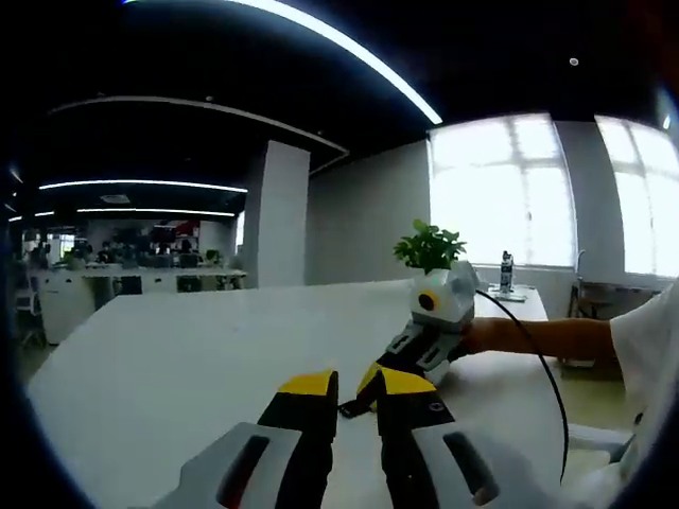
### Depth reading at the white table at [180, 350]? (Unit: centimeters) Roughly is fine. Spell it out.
Twenty-eight centimetres.

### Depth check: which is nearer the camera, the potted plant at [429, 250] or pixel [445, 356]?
Pixel [445, 356].

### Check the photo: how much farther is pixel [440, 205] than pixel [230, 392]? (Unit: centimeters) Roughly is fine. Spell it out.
Two hundred twenty-three centimetres.

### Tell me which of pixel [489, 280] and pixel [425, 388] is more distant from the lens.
Pixel [489, 280].

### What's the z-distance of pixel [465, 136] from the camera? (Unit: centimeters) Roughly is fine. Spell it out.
Two hundred eleven centimetres.

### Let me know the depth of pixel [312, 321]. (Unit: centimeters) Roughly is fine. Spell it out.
Fifty-four centimetres.

